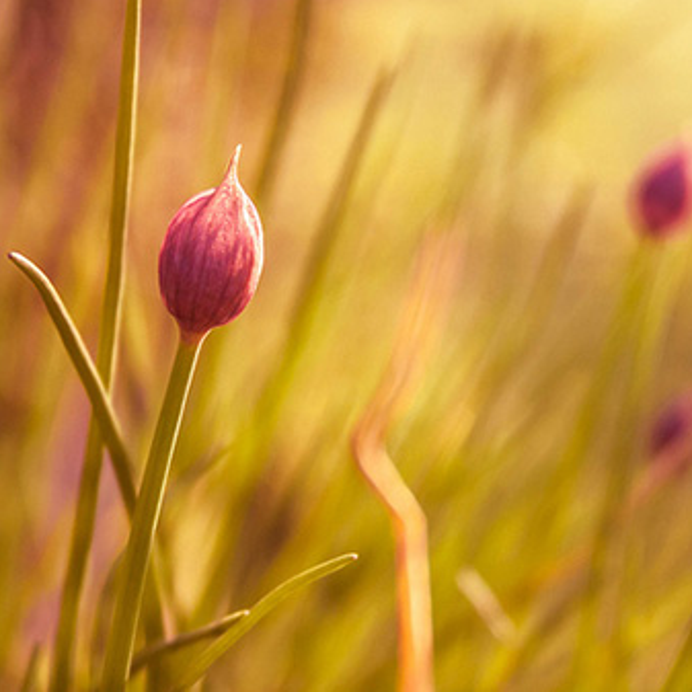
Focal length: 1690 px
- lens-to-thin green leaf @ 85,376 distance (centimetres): 19.1
